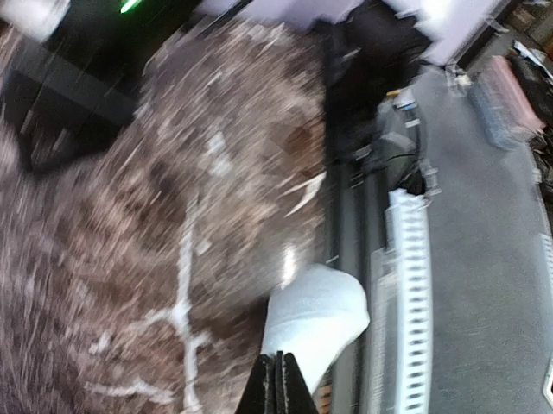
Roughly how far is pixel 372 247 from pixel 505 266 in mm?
237

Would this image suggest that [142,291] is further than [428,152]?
No

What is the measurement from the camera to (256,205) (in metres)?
0.264

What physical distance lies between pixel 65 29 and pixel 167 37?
0.050 meters

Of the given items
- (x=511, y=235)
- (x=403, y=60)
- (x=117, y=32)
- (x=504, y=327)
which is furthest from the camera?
(x=511, y=235)

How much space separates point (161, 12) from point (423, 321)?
320 mm

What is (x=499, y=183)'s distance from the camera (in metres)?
0.388

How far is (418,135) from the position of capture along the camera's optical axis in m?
0.352

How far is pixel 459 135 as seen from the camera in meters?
0.400

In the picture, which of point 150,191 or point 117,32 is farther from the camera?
point 150,191

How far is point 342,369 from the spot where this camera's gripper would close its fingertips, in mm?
165

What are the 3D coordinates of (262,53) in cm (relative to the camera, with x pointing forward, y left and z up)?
(35.7, 0.9, 20.6)

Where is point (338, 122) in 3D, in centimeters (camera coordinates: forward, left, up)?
(32.5, -7.9, 9.9)

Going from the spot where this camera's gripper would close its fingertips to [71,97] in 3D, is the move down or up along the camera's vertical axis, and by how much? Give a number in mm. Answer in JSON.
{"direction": "up", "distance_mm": 101}

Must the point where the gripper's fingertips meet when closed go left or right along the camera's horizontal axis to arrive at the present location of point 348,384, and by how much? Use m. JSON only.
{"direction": "right", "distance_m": 0.066}

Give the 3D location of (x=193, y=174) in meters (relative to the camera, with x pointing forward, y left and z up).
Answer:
(0.262, 0.068, 0.030)

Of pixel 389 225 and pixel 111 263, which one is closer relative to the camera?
pixel 111 263

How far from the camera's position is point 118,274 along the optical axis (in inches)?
8.29

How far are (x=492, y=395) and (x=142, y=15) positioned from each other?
46.4 centimetres

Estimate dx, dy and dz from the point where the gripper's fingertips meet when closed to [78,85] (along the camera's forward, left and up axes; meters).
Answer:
(0.007, 0.082, 0.105)

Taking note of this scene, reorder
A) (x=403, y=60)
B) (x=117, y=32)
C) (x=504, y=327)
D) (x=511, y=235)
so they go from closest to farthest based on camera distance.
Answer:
(x=117, y=32) < (x=403, y=60) < (x=504, y=327) < (x=511, y=235)

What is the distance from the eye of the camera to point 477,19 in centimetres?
37.0

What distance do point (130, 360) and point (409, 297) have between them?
0.255 meters

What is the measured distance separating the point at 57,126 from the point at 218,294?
0.167m

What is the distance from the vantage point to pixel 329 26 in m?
0.425

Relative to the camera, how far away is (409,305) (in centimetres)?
25.7

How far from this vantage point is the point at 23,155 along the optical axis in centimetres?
13.6
